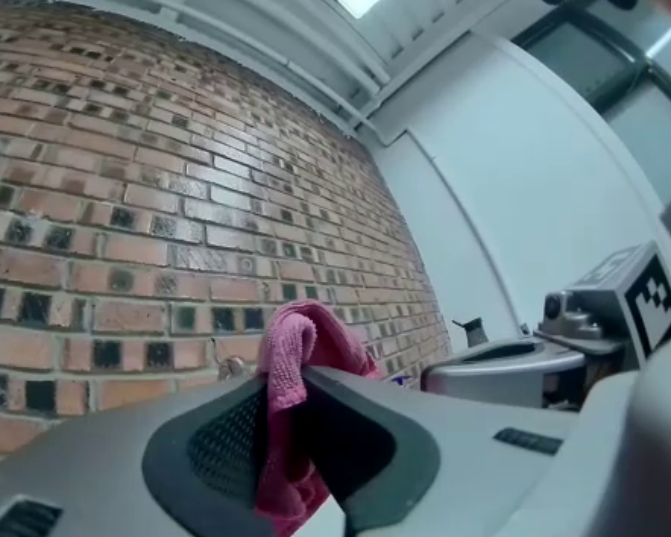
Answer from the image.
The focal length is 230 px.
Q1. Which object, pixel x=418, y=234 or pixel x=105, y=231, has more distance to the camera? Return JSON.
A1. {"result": "pixel x=418, y=234"}

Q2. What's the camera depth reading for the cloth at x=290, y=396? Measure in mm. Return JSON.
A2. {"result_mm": 86}

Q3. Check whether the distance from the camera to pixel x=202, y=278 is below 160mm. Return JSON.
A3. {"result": false}

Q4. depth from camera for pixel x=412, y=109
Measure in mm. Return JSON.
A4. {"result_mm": 1589}

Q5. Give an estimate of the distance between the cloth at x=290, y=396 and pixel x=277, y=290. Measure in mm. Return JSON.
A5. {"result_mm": 445}

